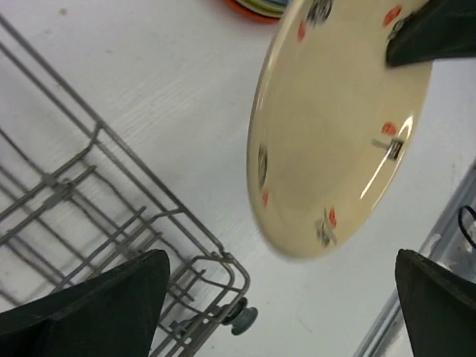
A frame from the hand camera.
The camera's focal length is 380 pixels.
Q: If the rack near (x=73, y=211) were pushed directly away from the centre of the photo, which way would it move in the image, right or left?
A: left
Q: If the camera turned toward the beige plate near (x=335, y=115) and badly overshot, from which edge of the view would the beige plate near (x=335, y=115) leave, right or left?
A: left
